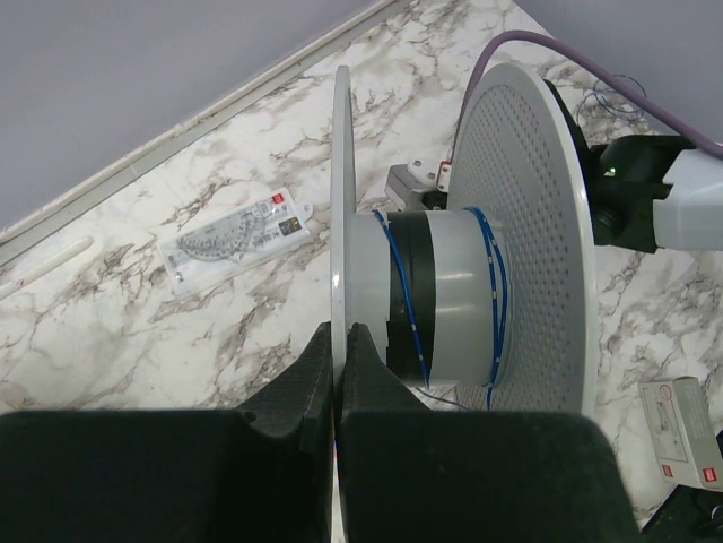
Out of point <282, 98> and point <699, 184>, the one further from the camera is point <282, 98>.
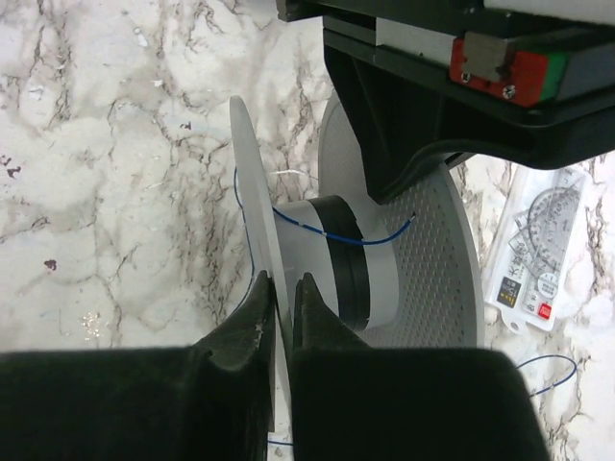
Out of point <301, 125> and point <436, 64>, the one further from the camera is point <301, 125>.
